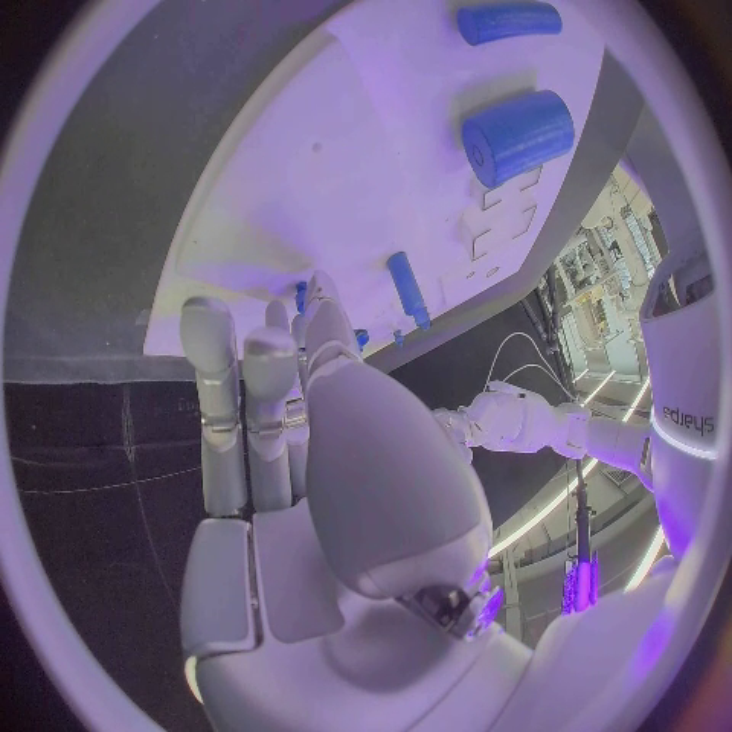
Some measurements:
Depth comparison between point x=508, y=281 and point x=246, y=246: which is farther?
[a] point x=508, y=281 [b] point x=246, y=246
a
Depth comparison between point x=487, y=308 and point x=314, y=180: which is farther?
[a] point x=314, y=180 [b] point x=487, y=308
b
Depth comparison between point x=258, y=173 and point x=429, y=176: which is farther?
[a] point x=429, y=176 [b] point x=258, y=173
a
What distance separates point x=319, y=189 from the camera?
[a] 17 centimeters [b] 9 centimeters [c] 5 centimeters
b
